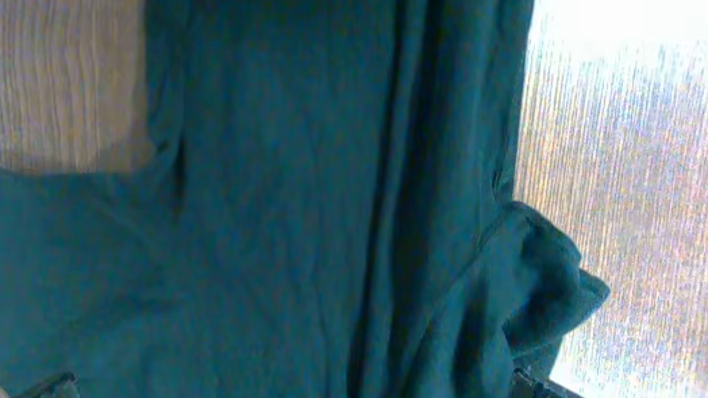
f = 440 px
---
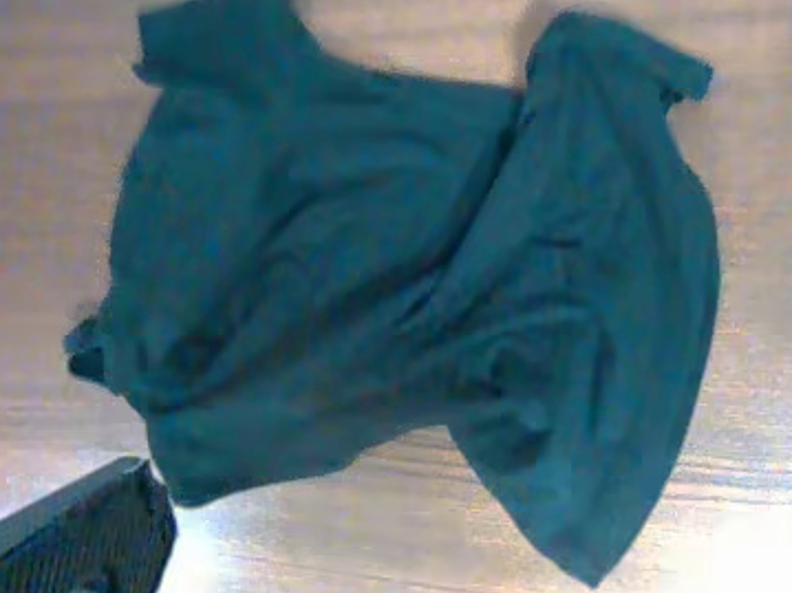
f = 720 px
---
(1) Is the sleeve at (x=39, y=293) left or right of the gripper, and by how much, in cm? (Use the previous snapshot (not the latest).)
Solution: left: 15.0
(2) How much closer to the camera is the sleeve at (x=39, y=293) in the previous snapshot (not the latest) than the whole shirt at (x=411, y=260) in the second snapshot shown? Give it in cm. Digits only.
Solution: 23.8
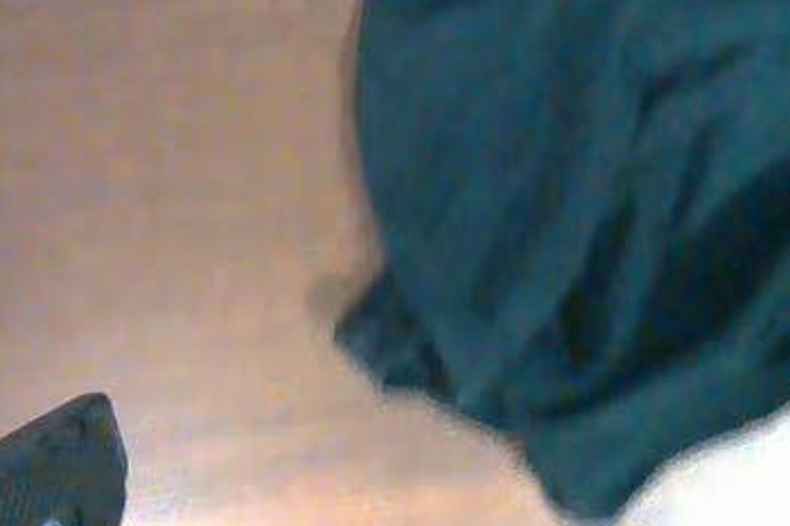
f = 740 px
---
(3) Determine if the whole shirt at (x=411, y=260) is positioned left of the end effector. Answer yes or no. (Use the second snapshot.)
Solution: Yes.
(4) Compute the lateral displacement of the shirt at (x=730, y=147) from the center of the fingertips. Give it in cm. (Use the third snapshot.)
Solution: right: 13.4
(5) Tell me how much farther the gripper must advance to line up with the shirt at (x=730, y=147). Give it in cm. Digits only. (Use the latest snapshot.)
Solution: 29.3
